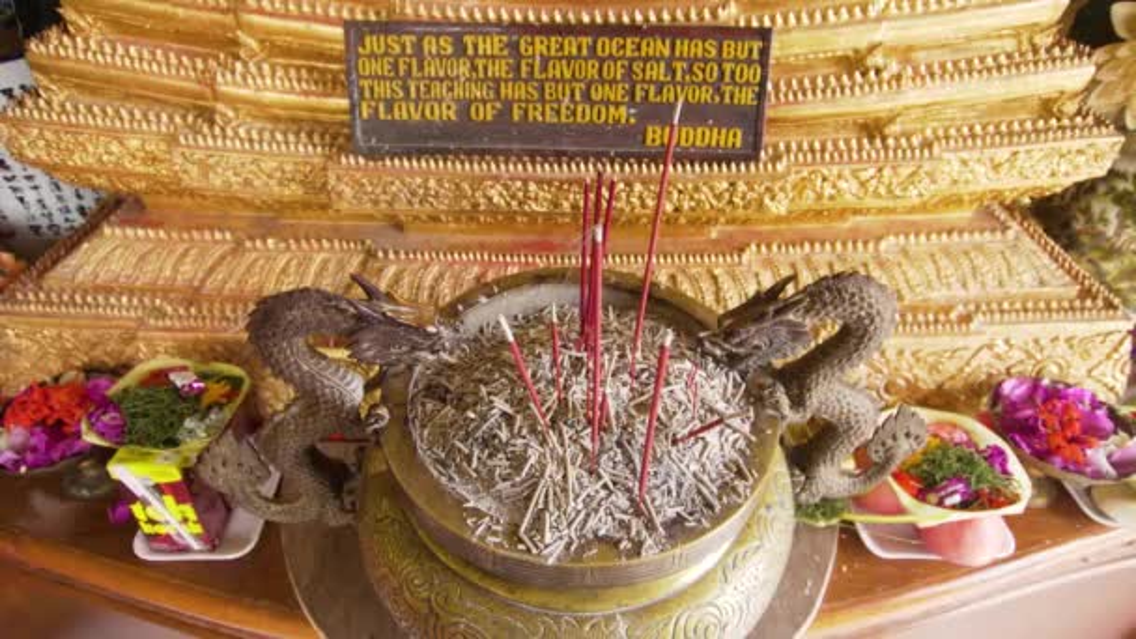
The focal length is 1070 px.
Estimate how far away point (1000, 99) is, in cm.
106.7
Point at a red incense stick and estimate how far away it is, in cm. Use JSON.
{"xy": [654, 234], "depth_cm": 74.1}
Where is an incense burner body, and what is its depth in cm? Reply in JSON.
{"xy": [606, 559], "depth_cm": 72.7}
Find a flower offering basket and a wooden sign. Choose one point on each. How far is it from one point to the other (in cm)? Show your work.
Flower offering basket: at (950, 514), depth ≈ 97.5 cm
Wooden sign: at (559, 86), depth ≈ 102.1 cm
Offset across the image ≈ 53.6 cm
Depth offset = 102.1 - 97.5 = 4.6 cm
Distance = sqrt(offset across the image^2 + depth offset^2) = sqrt(53.6^2 + 4.6^2) = 53.8 cm
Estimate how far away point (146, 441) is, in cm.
97.3
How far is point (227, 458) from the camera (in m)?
0.87
